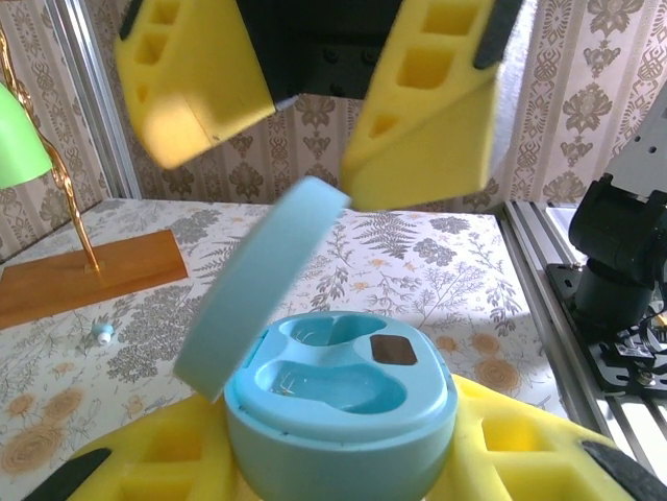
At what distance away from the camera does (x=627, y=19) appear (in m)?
0.55

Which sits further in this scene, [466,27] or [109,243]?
[109,243]

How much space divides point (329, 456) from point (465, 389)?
0.04 meters

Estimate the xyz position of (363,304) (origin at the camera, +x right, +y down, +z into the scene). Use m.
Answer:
(0.030, 0.062, 0.473)

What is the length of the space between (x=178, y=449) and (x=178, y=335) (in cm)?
39.7

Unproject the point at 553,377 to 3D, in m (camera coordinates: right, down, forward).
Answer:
(0.200, 0.116, 0.372)

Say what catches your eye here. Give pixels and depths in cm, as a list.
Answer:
- hinged lid [262, 283]: 5.0 cm
- light blue charging case [344, 401]: 6.5 cm

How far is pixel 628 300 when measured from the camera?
38.6 cm

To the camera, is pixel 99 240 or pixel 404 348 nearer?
pixel 404 348

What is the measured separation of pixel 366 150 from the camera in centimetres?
8.3

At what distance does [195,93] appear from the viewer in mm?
120

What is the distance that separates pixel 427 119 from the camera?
0.08 metres

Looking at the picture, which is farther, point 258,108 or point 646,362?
point 646,362

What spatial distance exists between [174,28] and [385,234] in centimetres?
51.7

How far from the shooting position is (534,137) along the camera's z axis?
64.6 centimetres

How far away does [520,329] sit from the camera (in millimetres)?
428

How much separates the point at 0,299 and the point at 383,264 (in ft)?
1.52

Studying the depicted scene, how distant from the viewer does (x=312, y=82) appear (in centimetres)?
16.5
